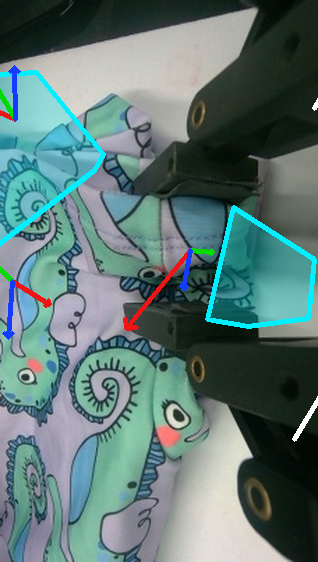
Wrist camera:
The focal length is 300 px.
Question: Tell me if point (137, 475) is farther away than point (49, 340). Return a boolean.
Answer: false

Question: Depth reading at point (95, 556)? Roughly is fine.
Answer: roughly 116 mm

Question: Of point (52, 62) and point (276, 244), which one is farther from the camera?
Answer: point (52, 62)

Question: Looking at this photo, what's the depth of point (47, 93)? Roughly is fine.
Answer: roughly 137 mm

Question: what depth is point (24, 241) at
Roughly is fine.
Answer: roughly 129 mm

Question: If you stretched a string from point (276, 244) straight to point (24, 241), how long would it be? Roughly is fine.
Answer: roughly 101 mm

